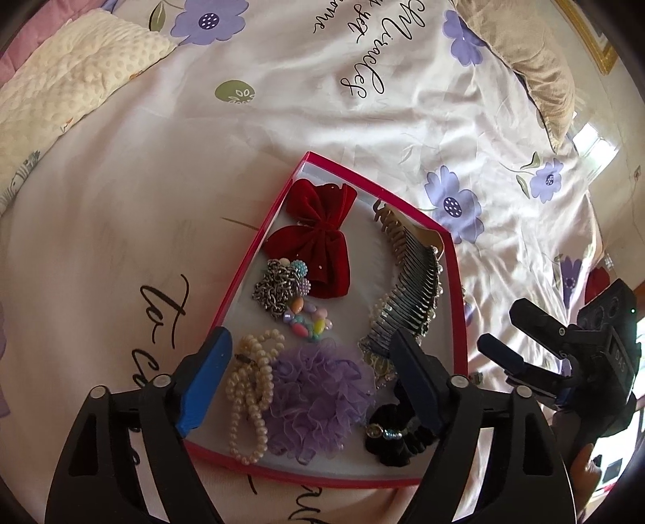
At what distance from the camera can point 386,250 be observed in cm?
25.5

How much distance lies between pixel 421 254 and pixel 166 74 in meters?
0.41

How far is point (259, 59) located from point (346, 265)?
36.2 centimetres

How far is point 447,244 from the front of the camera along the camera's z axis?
0.933 feet

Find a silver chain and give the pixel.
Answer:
(274,288)

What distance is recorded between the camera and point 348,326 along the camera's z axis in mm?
190

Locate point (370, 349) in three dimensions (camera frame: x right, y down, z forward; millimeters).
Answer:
(45, 64, 179)

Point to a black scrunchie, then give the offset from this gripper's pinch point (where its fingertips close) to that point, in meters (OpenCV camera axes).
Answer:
[395,445], offset (0.060, 0.091, 0.003)

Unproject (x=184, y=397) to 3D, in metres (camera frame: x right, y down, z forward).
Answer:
(-0.040, 0.042, 0.064)

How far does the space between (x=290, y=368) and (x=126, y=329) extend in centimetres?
11.0

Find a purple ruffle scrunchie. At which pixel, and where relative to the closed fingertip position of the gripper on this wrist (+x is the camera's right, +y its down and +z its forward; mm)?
(319,395), offset (5, 40, -2)

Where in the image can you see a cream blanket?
[69,81]

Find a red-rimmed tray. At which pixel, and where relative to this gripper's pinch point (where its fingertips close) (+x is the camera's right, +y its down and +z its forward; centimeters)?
(258, 238), offset (-3.7, -5.4, 4.3)

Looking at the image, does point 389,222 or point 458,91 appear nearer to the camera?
point 389,222

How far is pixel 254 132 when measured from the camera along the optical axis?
0.851 ft

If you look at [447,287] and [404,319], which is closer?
[404,319]

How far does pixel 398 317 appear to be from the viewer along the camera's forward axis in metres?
0.18

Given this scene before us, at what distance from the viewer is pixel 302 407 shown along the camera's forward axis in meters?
0.12

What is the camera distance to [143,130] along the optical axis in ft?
0.64

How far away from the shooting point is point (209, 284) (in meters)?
0.17

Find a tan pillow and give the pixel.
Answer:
(528, 61)

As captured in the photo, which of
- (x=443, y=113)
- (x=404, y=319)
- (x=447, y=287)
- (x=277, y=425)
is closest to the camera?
(x=277, y=425)

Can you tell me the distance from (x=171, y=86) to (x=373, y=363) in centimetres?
40.3
